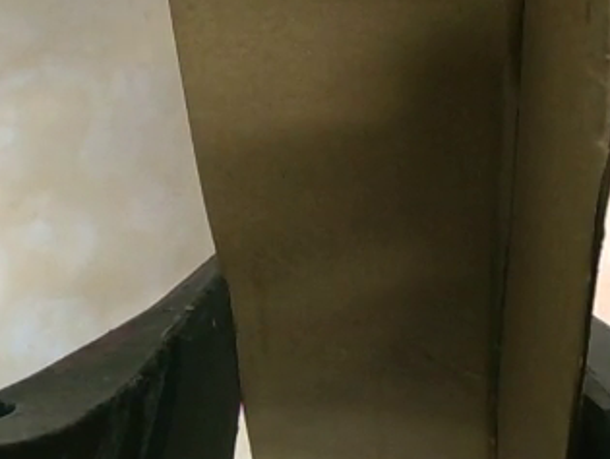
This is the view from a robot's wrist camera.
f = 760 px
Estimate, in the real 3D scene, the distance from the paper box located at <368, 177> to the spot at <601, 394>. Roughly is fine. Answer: 5 centimetres
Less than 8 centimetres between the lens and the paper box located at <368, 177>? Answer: no
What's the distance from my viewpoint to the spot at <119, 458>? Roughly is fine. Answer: 7 centimetres
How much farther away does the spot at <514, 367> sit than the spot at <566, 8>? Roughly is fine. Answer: 4 centimetres
